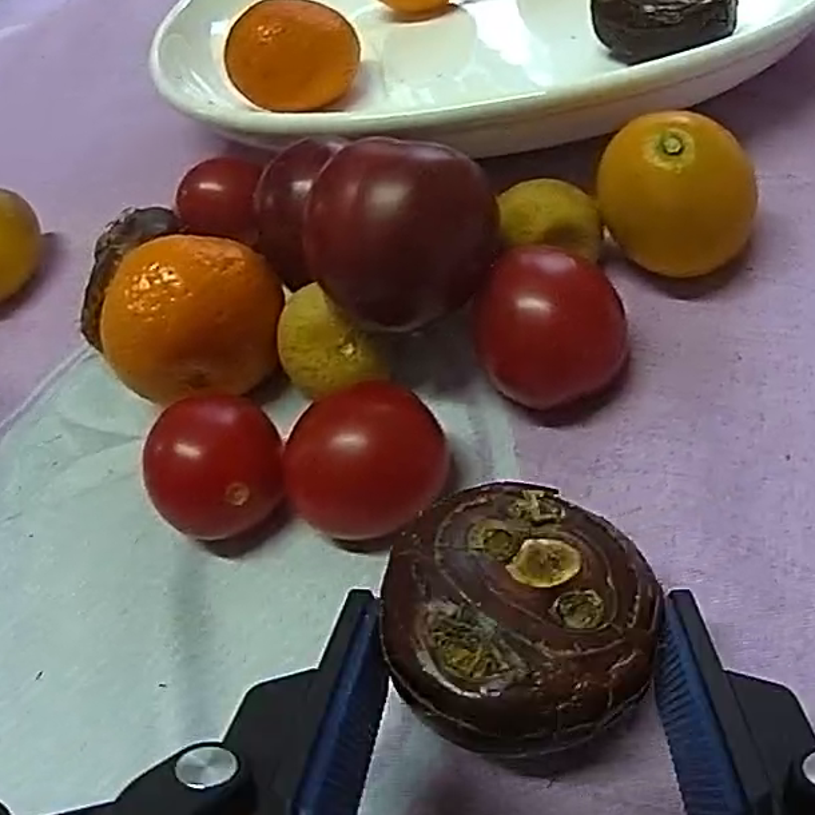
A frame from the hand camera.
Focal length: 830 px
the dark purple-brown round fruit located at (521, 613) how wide 38 mm
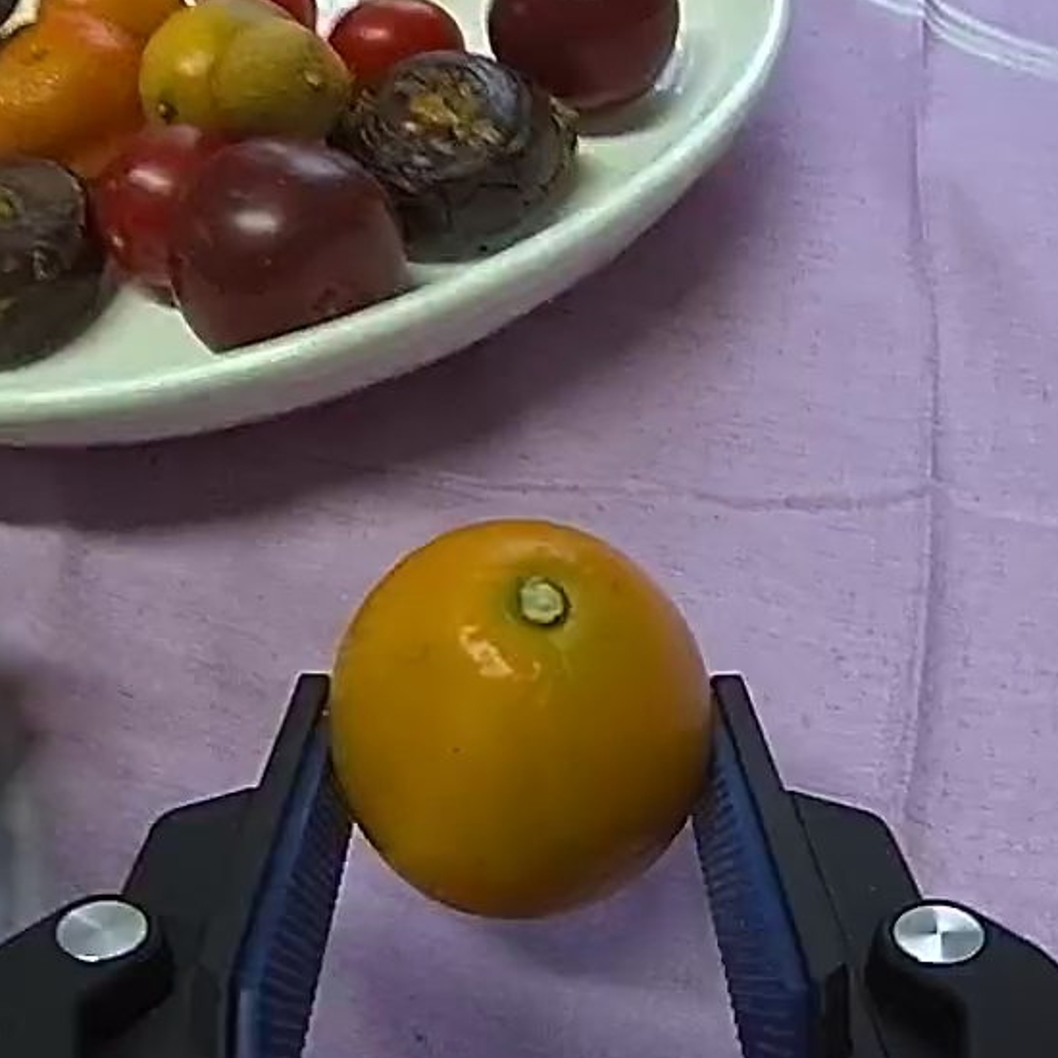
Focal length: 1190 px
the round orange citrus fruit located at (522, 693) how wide 34 mm
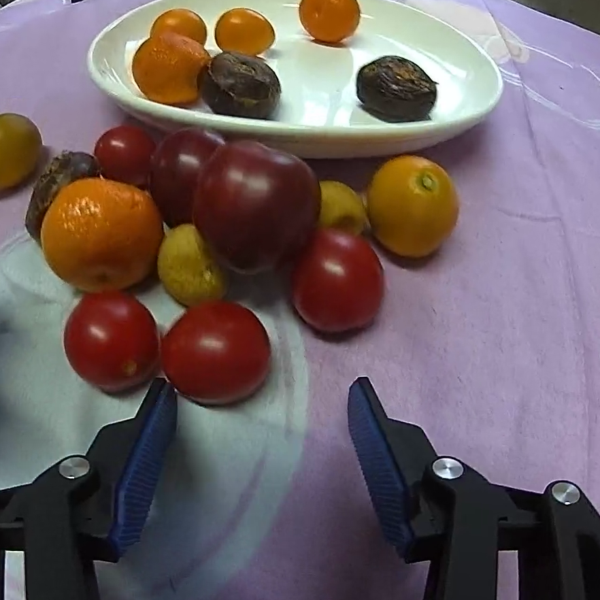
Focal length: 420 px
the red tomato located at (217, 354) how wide 30 mm
